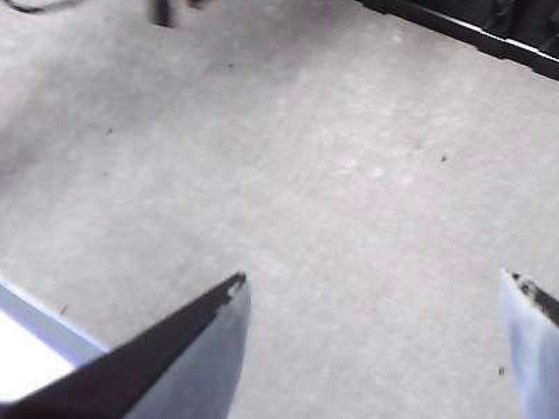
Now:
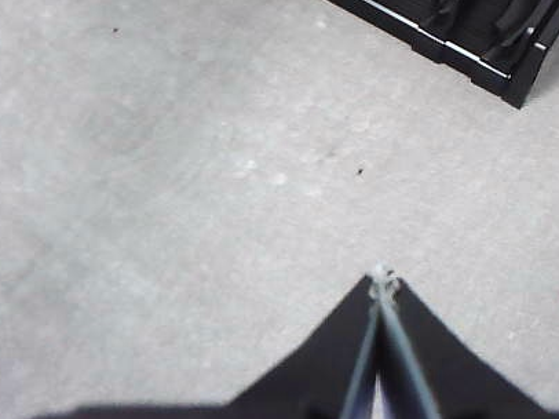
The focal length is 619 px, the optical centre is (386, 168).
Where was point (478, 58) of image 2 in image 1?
[537, 50]
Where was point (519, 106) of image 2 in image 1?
out of view
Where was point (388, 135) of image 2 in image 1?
[465, 126]
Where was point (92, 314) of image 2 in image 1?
hidden
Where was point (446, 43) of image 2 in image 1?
[507, 40]
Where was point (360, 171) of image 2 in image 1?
[443, 159]
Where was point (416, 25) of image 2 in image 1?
[479, 28]
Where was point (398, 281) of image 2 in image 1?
on the gripper
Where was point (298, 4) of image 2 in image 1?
[376, 25]
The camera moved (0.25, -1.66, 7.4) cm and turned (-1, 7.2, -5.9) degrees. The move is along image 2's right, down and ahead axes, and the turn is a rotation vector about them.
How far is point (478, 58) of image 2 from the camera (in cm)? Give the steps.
In image 1: (537, 50)
Lens distortion: small
Without the rotation = (537, 50) rotated by (1, -7.2, 5.9) degrees = (469, 54)
Parallax in x = 469 − 478 = -9 px, too small to triangulate
Estimated depth ≈ 43.2 cm
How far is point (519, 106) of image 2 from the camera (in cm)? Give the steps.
In image 1: out of view, so can't triangulate
Estimated depth ≈ 44.0 cm
